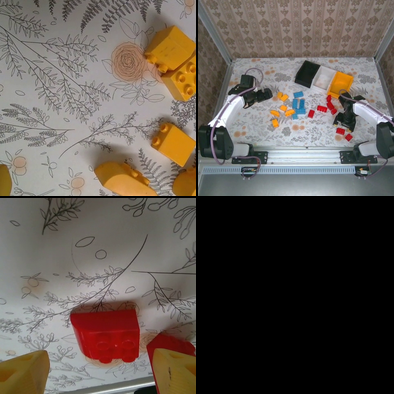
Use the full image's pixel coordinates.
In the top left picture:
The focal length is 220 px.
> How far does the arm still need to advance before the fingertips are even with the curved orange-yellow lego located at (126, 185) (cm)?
I'd say 6.8 cm.
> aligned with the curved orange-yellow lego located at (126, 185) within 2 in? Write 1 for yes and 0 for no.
0
